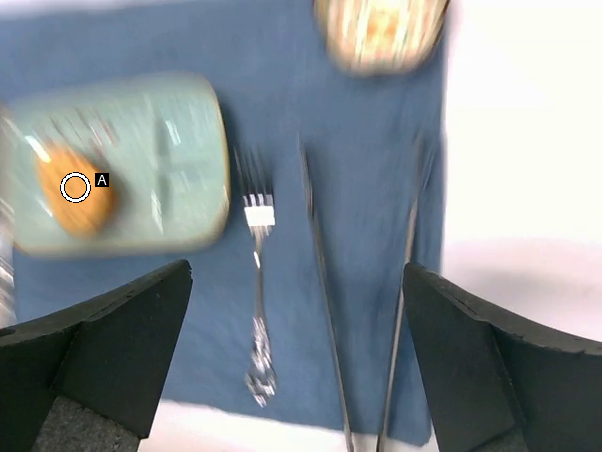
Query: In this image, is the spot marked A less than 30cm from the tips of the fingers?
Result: yes
